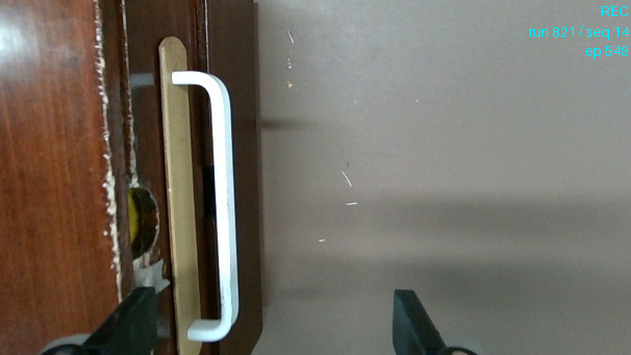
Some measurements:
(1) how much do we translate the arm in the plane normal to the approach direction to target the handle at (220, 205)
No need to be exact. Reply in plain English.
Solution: 37 millimetres to the left and 22 millimetres up.
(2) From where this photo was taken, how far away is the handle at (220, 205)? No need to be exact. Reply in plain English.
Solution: Close to 233 millimetres.
